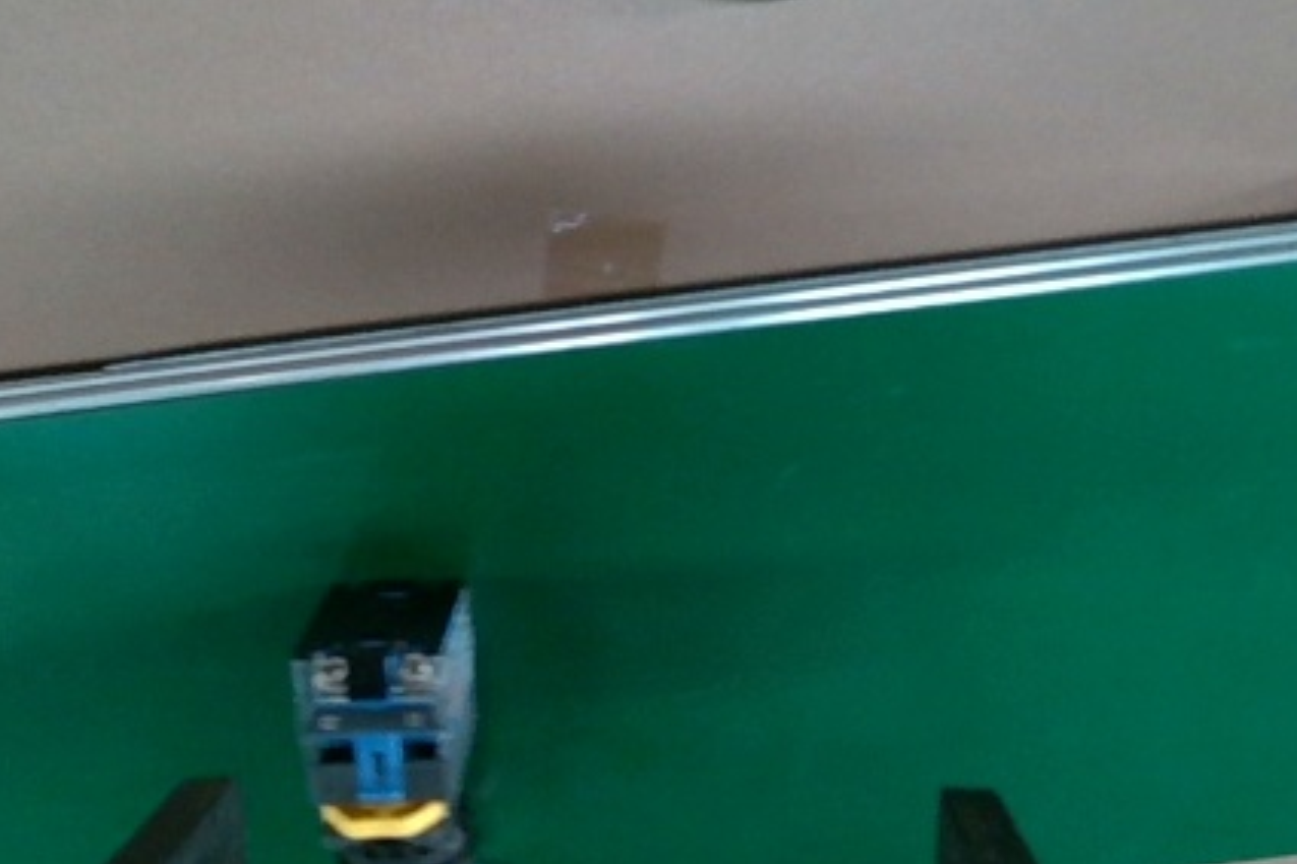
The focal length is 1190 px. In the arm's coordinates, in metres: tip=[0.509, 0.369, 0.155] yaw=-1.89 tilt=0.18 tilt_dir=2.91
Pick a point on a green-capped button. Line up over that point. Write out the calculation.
Green-capped button: pixel (392, 767)
Going straight down, the gripper lands at: (616, 548)
Gap right in the image ≈ -0.045 m
Gap up in the image ≈ -0.031 m
Image right, in the arm's axes = (cos(yaw), sin(yaw)) = (cos(-1.89), sin(-1.89)) = (-0.314, -0.949)
Image up, in the arm's axes = (-sin(yaw), cos(yaw)) = (0.949, -0.314)
Move = gap right × image right + gap up × image up = -0.045 × (-0.314, -0.949) + (-0.031) × (0.949, -0.314) = (-0.015, 0.052) m
Goal = tip + move = (0.509, 0.369) + (-0.015, 0.052) = (0.494, 0.421) m
Distance to move = √((-0.015)² + 0.052²) = 0.054 m
Lined up to begin with (within 0.02 m)? 0.054 ≥ 0.02, so no
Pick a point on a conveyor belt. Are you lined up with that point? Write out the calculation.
Conveyor belt: pixel (917, 602)
Going straight down, the gripper lands at: (616, 548)
Gap right in the image ≈ 0.065 m
Gap up in the image ≈ -0.014 m
Image right, in the arm's axes = (cos(yaw), sin(yaw)) = (cos(-1.89), sin(-1.89)) = (-0.314, -0.949)
Image up, in the arm's axes = (-sin(yaw), cos(yaw)) = (0.949, -0.314)
Move = gap right × image right + gap up × image up = 0.065 × (-0.314, -0.949) + (-0.014) × (0.949, -0.314) = (-0.034, -0.057) m
Goal = tip + move = (0.509, 0.369) + (-0.034, -0.057) = (0.475, 0.312) m
Distance to move = √((-0.034)² + (-0.057)²) = 0.066 m
Lined up (within 0.02 m)? 0.066 ≥ 0.02, so no
